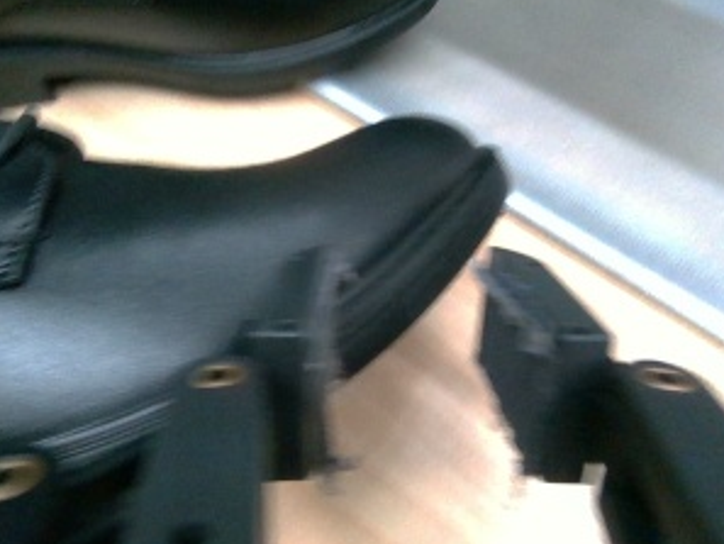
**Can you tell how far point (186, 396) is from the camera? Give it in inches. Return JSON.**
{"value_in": 2.6}

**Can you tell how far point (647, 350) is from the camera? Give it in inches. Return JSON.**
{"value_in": 8.4}

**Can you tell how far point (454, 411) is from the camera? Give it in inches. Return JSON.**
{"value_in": 7.7}

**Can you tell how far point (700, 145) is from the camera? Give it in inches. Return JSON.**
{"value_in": 10.5}

